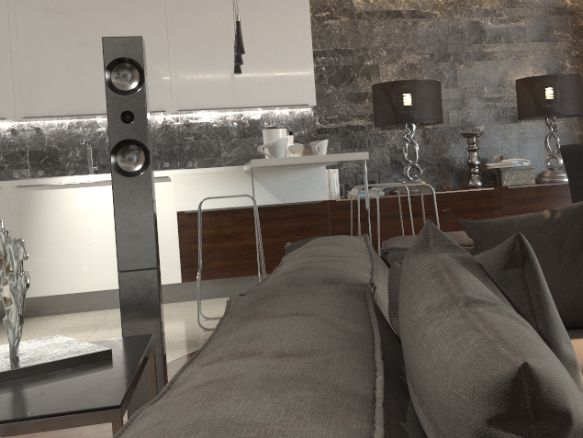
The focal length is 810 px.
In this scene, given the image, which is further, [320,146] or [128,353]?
[320,146]

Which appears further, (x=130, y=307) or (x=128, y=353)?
(x=130, y=307)

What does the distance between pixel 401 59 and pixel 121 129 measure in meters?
5.35

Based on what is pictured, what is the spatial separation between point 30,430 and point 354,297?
53 cm

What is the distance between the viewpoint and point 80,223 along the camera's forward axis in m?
6.28

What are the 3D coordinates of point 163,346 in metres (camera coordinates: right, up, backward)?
(-0.31, -0.32, -2.14)

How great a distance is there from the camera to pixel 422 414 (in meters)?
0.86

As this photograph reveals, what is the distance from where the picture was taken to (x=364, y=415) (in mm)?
781

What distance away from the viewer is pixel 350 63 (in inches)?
279

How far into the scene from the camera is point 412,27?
7111mm

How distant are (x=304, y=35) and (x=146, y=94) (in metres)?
4.76

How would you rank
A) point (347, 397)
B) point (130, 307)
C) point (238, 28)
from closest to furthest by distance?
point (347, 397) → point (130, 307) → point (238, 28)

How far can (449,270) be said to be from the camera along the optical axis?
1.00m

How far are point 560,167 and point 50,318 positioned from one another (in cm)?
427

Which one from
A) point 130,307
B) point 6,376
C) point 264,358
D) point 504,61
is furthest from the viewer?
point 504,61

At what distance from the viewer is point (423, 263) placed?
1.04m

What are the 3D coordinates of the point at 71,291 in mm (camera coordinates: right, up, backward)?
(-1571, -516, -6299)

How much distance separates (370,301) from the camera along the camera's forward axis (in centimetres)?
139

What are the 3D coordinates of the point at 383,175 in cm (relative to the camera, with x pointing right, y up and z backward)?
(81, 38, -715)

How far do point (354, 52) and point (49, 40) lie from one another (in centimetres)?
245

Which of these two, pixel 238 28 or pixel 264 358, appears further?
pixel 238 28

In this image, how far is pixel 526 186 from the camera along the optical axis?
654 cm

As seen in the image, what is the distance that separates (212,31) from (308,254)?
4836 mm
